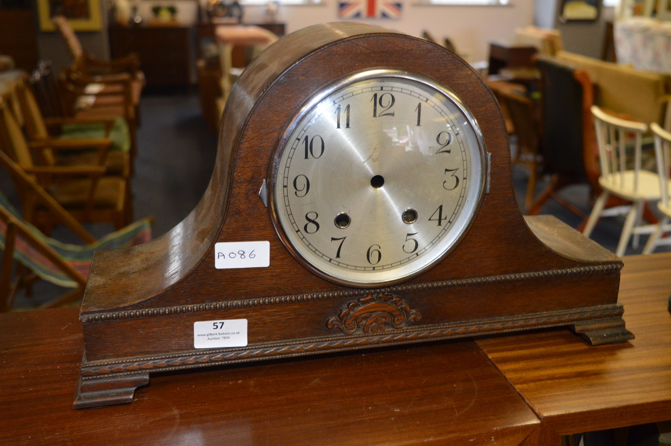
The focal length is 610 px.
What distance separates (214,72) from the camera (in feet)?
19.9

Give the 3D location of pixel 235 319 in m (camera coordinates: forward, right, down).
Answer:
(0.91, -0.15, 0.14)

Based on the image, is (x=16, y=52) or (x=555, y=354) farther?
(x=16, y=52)

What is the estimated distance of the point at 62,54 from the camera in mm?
7605

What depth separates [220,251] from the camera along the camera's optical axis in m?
0.87

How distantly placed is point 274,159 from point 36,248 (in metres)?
1.43

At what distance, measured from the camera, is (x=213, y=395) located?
91 cm

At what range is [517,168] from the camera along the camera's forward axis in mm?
5387

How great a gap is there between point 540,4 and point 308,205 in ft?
32.0

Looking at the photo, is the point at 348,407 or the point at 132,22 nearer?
the point at 348,407

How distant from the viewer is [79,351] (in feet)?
3.28

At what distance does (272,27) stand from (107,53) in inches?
87.2

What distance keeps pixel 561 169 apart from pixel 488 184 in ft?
10.1

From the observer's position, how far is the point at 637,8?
9484 mm

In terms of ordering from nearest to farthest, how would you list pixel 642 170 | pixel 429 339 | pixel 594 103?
pixel 429 339 < pixel 642 170 < pixel 594 103

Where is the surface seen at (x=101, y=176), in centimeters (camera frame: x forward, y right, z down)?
(273, -106, -21)

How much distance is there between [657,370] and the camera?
0.97m

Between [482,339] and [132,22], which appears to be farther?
[132,22]

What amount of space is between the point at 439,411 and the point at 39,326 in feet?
2.33

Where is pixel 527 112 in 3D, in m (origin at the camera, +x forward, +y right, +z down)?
(3.84, 1.22, -0.70)

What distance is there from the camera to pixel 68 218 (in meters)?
2.47

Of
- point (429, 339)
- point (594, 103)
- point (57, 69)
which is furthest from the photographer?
point (57, 69)

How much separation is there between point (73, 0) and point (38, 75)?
4.66 metres
